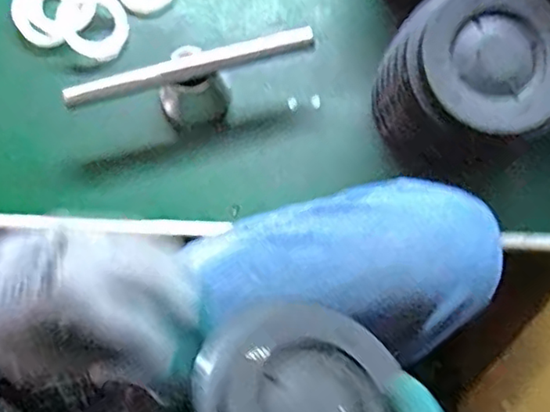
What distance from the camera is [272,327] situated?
13.33 inches

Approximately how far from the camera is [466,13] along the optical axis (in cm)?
43.7

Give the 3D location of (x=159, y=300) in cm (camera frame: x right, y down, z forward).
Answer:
(-6.5, 5.3, 34.9)

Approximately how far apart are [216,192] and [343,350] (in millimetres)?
233

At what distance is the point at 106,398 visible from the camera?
42.5 cm

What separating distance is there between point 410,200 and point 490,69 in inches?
4.52

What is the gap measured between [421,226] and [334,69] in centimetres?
21.0

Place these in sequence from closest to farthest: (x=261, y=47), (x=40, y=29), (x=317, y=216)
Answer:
1. (x=317, y=216)
2. (x=261, y=47)
3. (x=40, y=29)

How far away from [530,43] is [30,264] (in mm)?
363

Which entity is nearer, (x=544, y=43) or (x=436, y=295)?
(x=436, y=295)

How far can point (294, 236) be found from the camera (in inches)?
16.80

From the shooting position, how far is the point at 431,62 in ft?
1.439

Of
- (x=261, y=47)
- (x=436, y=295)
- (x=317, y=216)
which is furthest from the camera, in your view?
(x=261, y=47)

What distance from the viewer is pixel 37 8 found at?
0.544 m

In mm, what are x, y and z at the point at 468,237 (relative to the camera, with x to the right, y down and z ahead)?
(127, 21, 406)

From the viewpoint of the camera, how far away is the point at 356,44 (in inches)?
22.13

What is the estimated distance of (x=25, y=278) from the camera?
1.107ft

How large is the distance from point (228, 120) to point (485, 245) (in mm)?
250

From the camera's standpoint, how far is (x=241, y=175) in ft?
1.766

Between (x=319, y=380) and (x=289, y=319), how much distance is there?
36 millimetres

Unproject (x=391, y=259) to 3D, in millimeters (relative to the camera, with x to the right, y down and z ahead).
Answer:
(75, 35, 396)

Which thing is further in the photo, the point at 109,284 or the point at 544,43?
the point at 544,43

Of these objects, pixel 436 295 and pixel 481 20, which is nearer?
pixel 436 295
